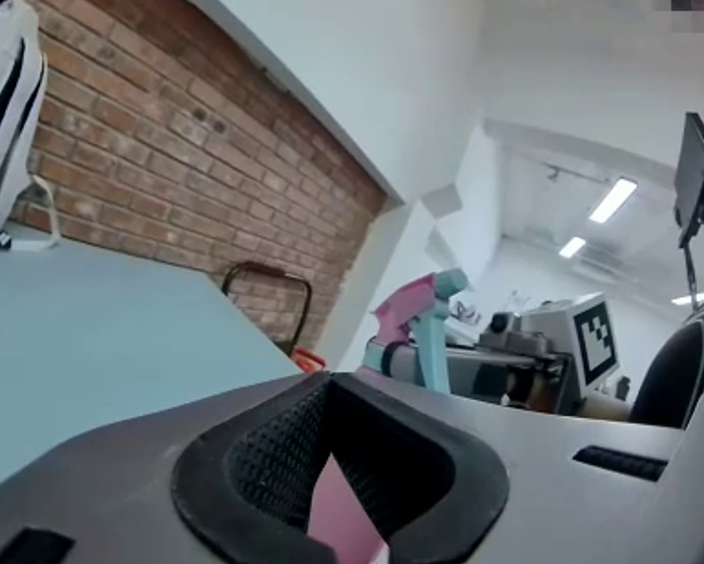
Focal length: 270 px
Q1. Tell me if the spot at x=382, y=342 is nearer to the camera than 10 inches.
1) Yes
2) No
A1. 1) Yes

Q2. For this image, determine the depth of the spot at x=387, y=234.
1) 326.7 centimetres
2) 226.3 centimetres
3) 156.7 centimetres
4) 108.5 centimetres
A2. 3) 156.7 centimetres

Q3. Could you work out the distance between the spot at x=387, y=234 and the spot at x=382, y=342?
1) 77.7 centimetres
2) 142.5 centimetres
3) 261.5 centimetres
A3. 2) 142.5 centimetres

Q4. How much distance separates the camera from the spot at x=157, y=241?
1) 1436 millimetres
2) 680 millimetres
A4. 2) 680 millimetres

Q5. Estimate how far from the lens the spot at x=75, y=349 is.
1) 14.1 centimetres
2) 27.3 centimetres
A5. 2) 27.3 centimetres

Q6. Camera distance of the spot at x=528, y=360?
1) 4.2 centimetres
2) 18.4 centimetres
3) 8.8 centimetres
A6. 2) 18.4 centimetres

